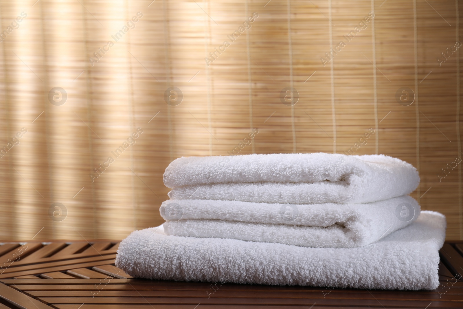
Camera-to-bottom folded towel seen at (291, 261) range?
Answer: 63.2 centimetres
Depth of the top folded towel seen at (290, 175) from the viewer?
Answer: 65.8 centimetres
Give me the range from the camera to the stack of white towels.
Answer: 66.5 centimetres
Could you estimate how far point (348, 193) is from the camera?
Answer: 63.5 centimetres
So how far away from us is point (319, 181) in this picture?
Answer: 65.7 centimetres
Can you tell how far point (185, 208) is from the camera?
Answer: 69.1 centimetres
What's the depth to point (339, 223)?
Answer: 64.6 centimetres
